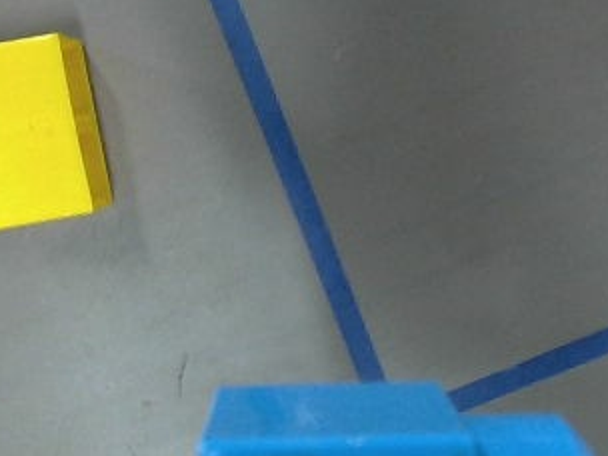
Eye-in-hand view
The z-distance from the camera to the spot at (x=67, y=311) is 0.37 meters.
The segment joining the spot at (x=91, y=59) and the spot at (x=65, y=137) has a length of 0.04 meters.
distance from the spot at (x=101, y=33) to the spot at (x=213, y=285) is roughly 0.10 meters
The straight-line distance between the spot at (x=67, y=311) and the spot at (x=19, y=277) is 0.02 meters.
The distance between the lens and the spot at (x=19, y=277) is 0.37 meters.
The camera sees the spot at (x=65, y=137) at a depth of 0.33 meters.
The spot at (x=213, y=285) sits 0.36 meters from the camera.
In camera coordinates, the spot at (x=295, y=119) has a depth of 0.36 meters.
